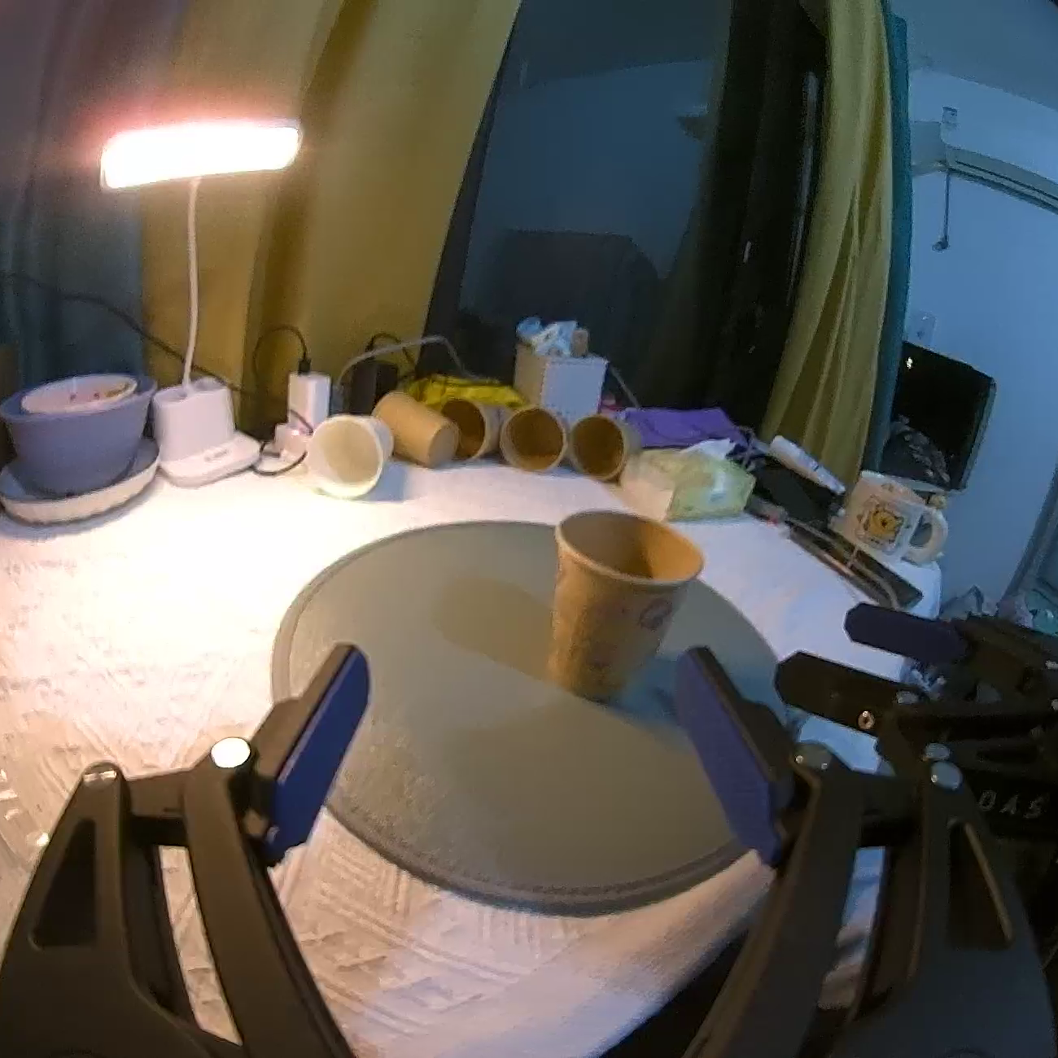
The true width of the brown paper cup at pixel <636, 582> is 5.7 centimetres.
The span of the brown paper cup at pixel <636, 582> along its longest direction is 9.5 centimetres.
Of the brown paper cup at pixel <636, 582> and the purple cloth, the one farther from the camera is the purple cloth.
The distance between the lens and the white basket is 62.4 centimetres.
